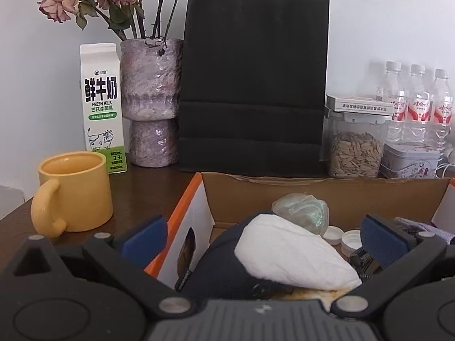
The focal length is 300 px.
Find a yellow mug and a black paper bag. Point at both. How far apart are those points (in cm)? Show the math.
Yellow mug: at (73, 200), depth ≈ 29.9 cm
Black paper bag: at (253, 51), depth ≈ 50.8 cm
Difference across the image ≈ 30.3 cm
Depth difference = 50.8 − 29.9 = 20.9 cm
Distance = √(difference across the image² + depth difference²) = √(30.3² + 20.9²) = 36.8 cm
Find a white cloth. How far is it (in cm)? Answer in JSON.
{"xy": [274, 249], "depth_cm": 18.6}
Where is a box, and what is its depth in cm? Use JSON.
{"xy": [100, 62], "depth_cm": 45.5}
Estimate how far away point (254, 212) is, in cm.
35.5
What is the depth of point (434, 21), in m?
0.589
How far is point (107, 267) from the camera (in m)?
0.071
